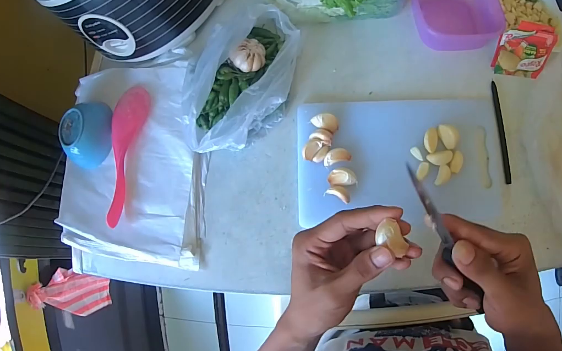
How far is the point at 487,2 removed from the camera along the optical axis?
1.128ft

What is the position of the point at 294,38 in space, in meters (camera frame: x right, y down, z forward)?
(0.012, -0.167, 0.393)

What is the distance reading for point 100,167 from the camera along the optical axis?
455 millimetres

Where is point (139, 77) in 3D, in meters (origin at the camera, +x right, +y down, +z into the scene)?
(-0.215, -0.137, 0.454)

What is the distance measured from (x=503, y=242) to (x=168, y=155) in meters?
0.390

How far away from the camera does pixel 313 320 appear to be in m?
0.254

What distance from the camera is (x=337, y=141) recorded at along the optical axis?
0.385 metres

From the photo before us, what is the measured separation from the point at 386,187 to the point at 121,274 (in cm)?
37.9

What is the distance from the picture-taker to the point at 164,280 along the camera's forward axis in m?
0.417

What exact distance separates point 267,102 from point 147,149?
7.46 inches

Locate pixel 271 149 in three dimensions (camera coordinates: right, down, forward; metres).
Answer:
(-0.011, -0.031, 0.411)

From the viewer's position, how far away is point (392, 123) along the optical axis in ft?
1.247

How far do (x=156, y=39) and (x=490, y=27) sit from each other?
1.485 feet

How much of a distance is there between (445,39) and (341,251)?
310 millimetres

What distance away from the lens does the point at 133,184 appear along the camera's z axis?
436 mm

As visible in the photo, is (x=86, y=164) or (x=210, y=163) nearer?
(x=210, y=163)

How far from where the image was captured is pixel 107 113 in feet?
1.509

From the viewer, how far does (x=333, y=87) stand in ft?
1.331

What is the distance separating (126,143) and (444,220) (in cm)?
39.7
